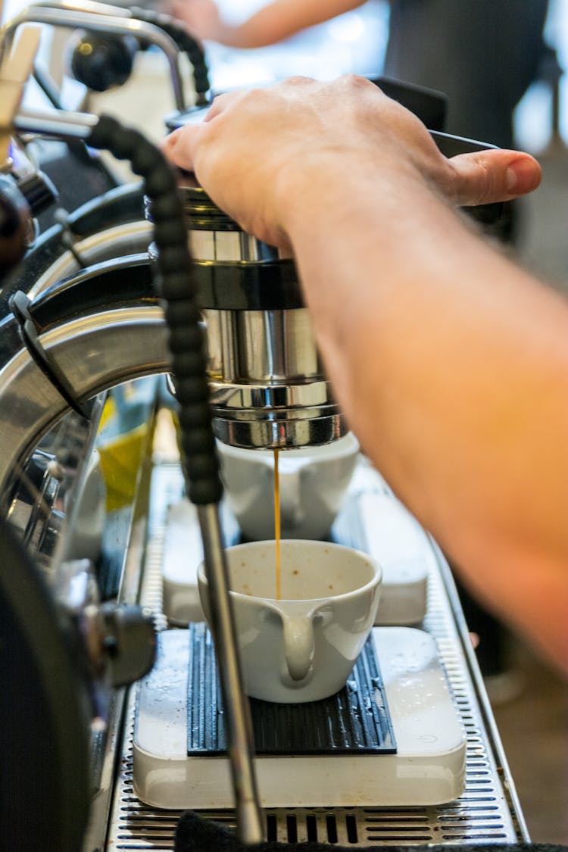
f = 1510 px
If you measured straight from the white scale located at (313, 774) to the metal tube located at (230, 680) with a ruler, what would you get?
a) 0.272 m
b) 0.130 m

b

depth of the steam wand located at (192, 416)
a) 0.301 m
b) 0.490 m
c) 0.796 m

b

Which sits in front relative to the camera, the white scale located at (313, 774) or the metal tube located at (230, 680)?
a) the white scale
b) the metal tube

b

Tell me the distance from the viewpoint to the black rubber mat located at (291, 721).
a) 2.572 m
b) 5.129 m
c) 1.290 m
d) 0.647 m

d

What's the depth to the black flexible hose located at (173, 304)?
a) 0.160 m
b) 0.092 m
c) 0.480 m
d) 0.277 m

c

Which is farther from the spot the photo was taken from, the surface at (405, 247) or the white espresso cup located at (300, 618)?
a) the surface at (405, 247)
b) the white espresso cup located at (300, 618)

b

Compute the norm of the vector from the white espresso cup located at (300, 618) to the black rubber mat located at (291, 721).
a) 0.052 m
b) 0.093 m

a

